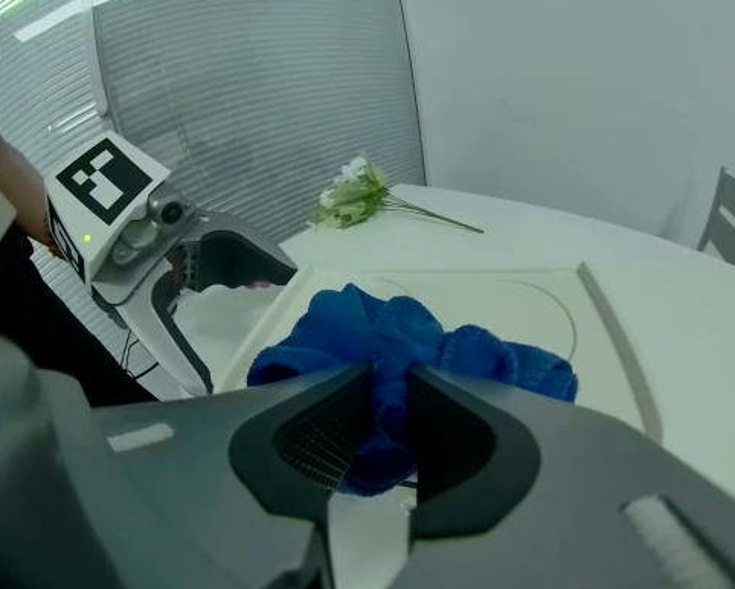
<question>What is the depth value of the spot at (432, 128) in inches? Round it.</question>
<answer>About 32 inches.</answer>
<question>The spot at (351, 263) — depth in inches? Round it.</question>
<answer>About 14 inches.</answer>
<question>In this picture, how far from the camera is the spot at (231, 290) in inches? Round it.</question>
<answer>About 13 inches.</answer>
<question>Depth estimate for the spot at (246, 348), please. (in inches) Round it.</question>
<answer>About 6 inches.</answer>
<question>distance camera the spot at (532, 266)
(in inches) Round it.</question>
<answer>About 10 inches.</answer>
